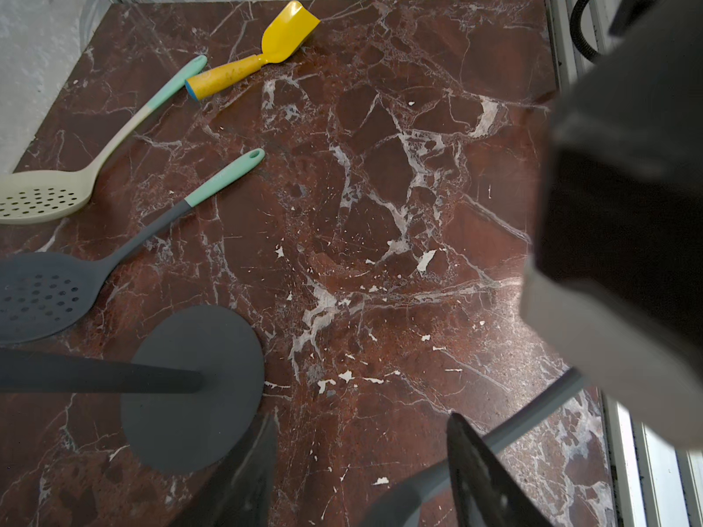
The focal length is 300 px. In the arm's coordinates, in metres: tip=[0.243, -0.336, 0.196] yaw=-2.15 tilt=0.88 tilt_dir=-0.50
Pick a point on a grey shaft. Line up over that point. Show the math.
Grey shaft: pixel (182, 207)
Spot straight below the gripper: (384, 408)
Error right in the picture ~ -0.226 m
Error up in the picture ~ 0.198 m
Picture right, in the arm's axes = (cos(yaw), sin(yaw)) = (cos(-2.15), sin(-2.15)) = (-0.547, -0.837)
Picture up, in the arm's axes = (-sin(yaw), cos(yaw)) = (0.837, -0.547)
Move = error right * picture right + error up * picture up = -0.226 * (-0.547, -0.837) + 0.198 * (0.837, -0.547) = (0.289, 0.081) m
Target = tip + move = (0.243, -0.336) + (0.289, 0.081) = (0.532, -0.255) m
Length of the move = sqrt(0.289**2 + 0.081**2) = 0.300 m
Lined up before the move (within 0.02 m)? 0.300 >= 0.02, so no
